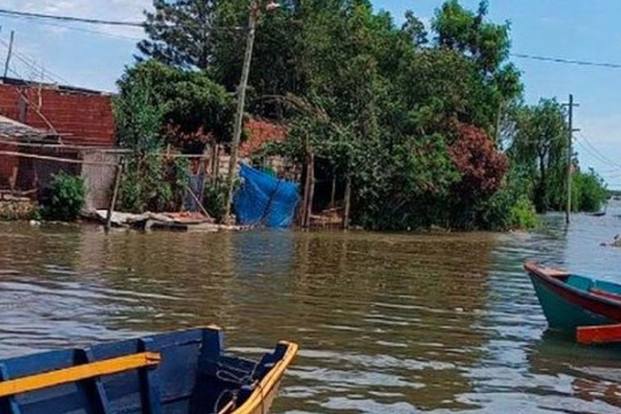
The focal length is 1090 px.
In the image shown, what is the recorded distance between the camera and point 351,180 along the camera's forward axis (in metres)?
36.5

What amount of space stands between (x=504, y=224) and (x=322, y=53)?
38.7 ft

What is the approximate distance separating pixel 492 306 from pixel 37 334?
836cm

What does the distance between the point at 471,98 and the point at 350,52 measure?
595cm

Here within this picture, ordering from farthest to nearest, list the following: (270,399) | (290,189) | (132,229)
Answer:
(290,189) > (132,229) > (270,399)

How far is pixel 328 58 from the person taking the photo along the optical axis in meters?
39.2

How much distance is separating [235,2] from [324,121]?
277 inches

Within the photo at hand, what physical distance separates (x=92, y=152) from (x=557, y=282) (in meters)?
17.7

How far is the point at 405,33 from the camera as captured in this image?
42.8 m

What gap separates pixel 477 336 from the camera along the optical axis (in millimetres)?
14574

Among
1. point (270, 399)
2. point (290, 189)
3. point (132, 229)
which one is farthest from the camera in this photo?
point (290, 189)

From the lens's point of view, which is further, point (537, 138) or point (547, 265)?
point (537, 138)

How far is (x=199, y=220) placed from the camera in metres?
30.5

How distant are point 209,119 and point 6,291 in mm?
19835

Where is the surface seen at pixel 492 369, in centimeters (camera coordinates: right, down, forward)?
(205, 183, 1227)

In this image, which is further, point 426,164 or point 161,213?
point 426,164

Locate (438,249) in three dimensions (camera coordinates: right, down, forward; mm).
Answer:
(3593, 1189, 30830)

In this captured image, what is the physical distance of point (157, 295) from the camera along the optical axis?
16.1 metres

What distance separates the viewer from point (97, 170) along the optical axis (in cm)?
2948

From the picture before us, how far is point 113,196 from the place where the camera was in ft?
92.1

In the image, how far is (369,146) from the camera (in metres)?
37.1

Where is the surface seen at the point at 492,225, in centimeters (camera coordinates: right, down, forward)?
(750, 78, 4514)
